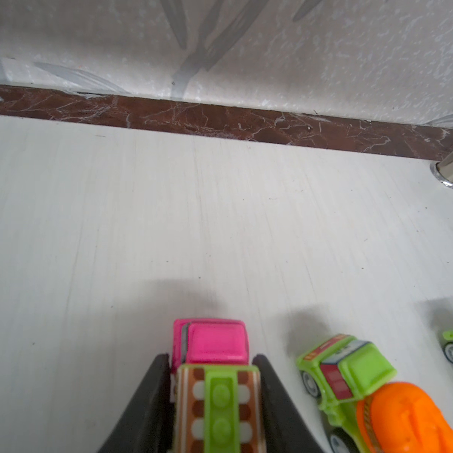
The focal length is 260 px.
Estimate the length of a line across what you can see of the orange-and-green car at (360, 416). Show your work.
Real size: about 3.9 cm
Edges: (328, 436), (414, 385)
Apparent size = sqrt((414 - 328)^2 + (436 - 385)^2) = 100 px
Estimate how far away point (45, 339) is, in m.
0.10
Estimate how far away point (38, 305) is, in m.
0.11
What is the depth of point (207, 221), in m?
0.15
